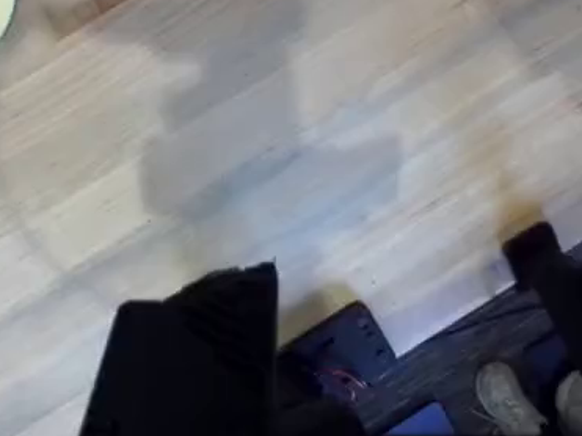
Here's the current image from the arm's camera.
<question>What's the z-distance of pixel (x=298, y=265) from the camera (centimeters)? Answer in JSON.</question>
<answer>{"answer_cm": 46.5}</answer>
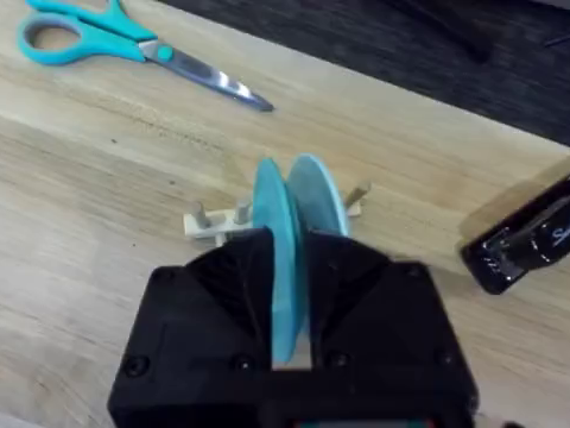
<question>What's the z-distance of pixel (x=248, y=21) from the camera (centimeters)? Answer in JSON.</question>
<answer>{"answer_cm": 132.9}</answer>
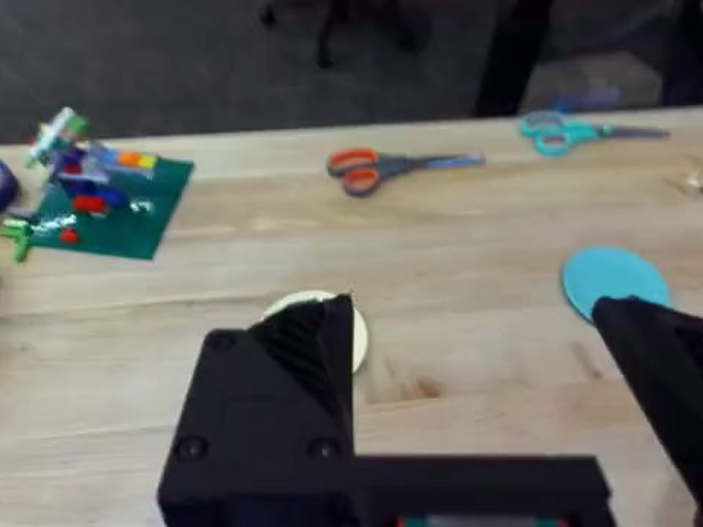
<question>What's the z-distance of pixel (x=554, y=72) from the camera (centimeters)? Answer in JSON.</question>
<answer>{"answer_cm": 215.9}</answer>
